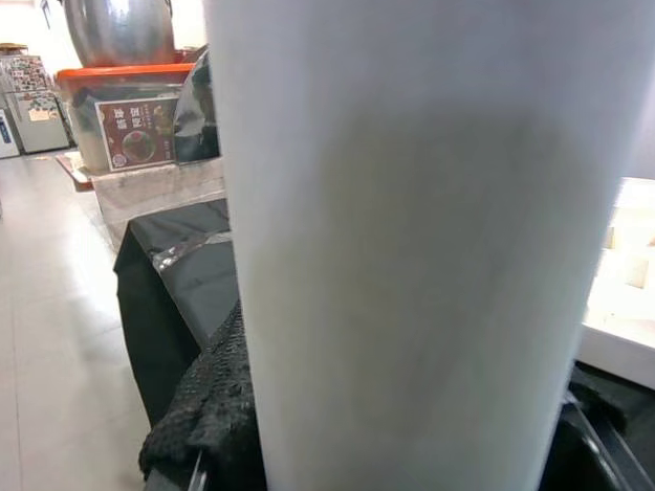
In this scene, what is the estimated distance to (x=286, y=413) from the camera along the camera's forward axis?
6.4 centimetres

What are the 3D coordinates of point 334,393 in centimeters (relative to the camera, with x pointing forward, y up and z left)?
(6.1, -2.1, -0.1)

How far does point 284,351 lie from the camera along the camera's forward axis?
0.061m

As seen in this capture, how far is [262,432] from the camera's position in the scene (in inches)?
2.70

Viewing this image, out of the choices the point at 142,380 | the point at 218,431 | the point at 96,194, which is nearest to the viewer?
the point at 218,431

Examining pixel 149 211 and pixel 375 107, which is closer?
pixel 375 107

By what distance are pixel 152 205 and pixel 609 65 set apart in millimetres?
1317

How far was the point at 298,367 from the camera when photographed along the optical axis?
6.1cm

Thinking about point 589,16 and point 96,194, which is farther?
point 96,194

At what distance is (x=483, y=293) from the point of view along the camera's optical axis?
0.052 m

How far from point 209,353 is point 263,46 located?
0.188ft

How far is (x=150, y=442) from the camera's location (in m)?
0.066

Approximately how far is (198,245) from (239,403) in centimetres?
60.5

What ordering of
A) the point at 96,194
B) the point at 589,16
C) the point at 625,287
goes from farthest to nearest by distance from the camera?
the point at 96,194 → the point at 625,287 → the point at 589,16

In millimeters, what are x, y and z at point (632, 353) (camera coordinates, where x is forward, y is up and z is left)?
(320, -82, -233)

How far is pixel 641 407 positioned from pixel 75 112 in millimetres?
1305

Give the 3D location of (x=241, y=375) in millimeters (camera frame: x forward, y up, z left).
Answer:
(69, -21, 14)

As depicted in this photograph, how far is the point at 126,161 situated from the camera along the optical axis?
47.38 inches

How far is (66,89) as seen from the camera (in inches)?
43.75

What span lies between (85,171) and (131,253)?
59.0 cm

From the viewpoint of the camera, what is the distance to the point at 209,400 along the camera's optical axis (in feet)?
0.221

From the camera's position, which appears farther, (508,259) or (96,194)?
(96,194)
